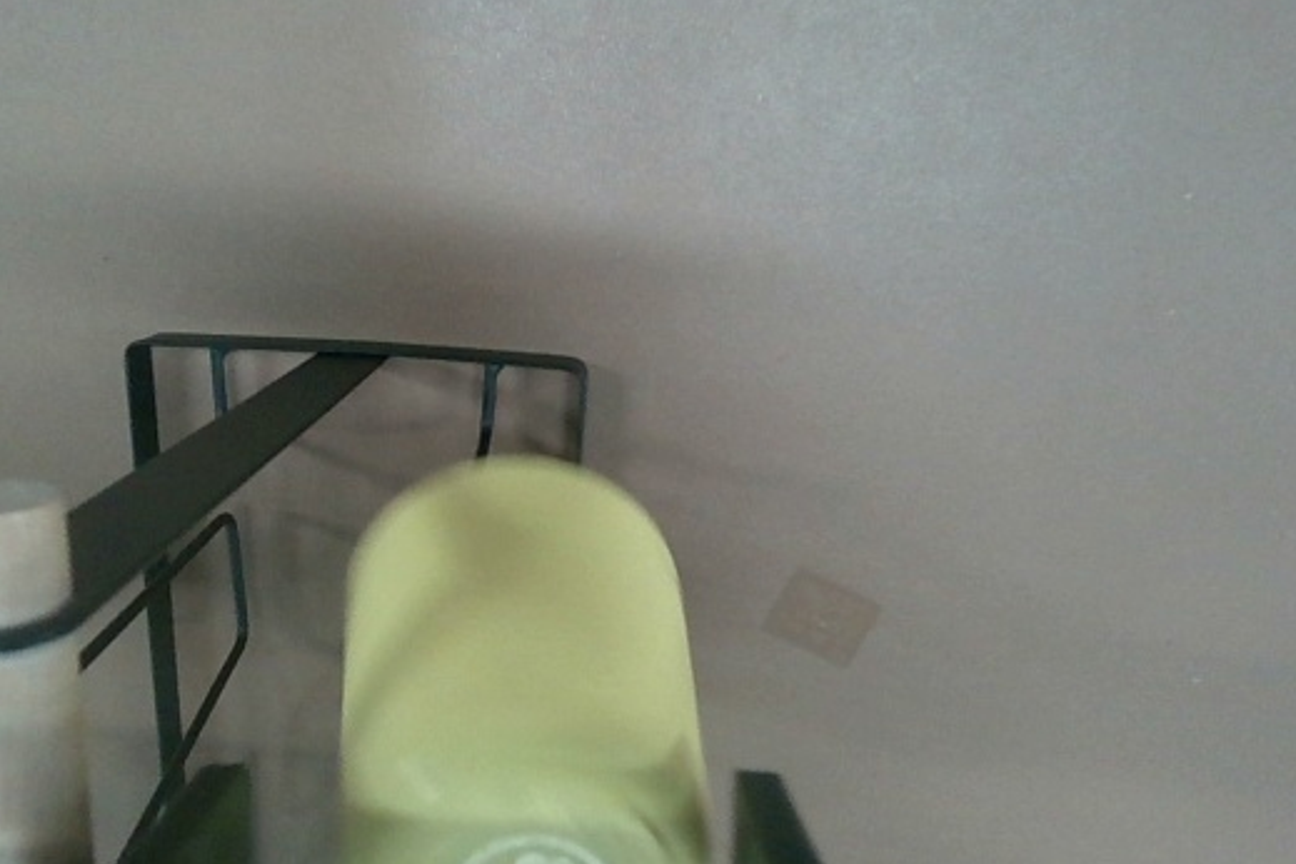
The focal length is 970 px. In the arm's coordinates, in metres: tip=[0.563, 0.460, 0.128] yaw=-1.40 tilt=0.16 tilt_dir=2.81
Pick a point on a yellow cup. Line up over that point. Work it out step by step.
Yellow cup: at (520, 760)
Spot straight below the gripper: (499, 805)
Gap right in the picture ≈ 0.005 m
Gap up in the picture ≈ 0.016 m
Picture right, in the arm's axes = (cos(yaw), sin(yaw)) = (cos(-1.40), sin(-1.40)) = (0.170, -0.985)
Picture up, in the arm's axes = (-sin(yaw), cos(yaw)) = (0.985, 0.170)
Move = gap right · picture right + gap up · picture up = 0.005 · (0.170, -0.985) + 0.016 · (0.985, 0.170) = (0.017, -0.002) m
New position = tip + move = (0.563, 0.460) + (0.017, -0.002) = (0.580, 0.458) m
Distance to move = √(0.017² + (-0.002)²) = 0.017 m
Lined up before the move (within 0.02 m)? 0.017 < 0.02, so yes
